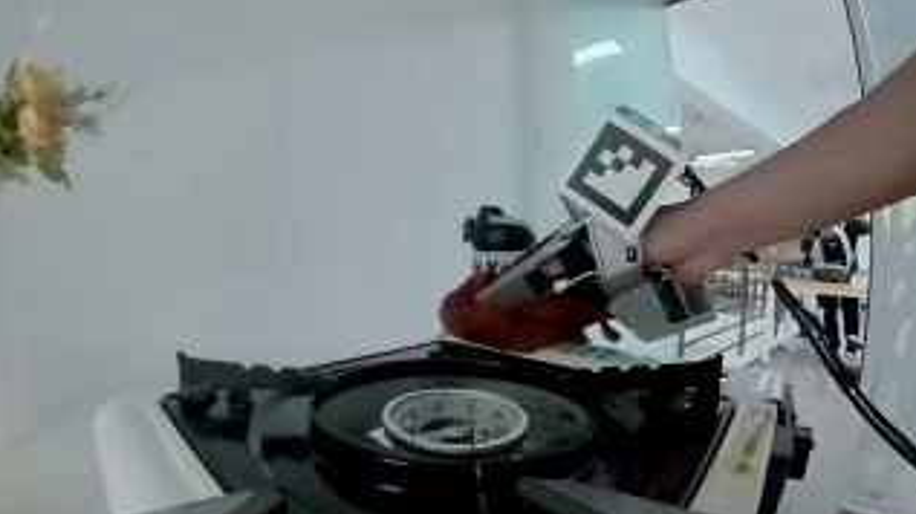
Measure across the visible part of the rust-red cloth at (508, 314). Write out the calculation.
Real size: about 11.5 cm
Edges: (448, 294), (579, 338)
Apparent size = sqrt((579 - 448)^2 + (338 - 294)^2) = 138 px
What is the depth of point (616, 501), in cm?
7.9
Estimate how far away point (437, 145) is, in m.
1.297
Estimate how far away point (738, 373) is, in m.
0.233
